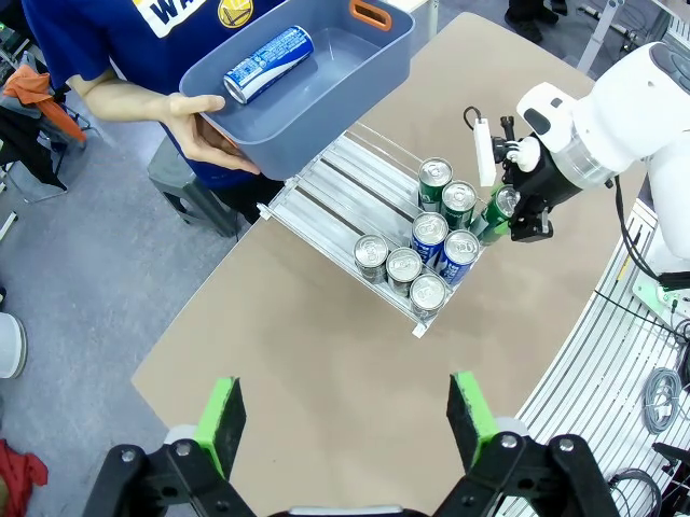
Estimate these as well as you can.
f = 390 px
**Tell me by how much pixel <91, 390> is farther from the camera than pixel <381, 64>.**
Relative to the camera, pixel <91, 390> is deeper than pixel <381, 64> by 44.9 inches.

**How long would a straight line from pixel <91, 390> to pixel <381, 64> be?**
The Euclidean distance from pixel <91, 390> to pixel <381, 64> measures 77.1 inches.

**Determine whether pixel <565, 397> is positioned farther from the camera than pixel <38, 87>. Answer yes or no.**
no

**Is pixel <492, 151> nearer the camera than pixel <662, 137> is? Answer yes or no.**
no

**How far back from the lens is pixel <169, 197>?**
In this image, the depth of pixel <169, 197> is roughly 60.2 inches.

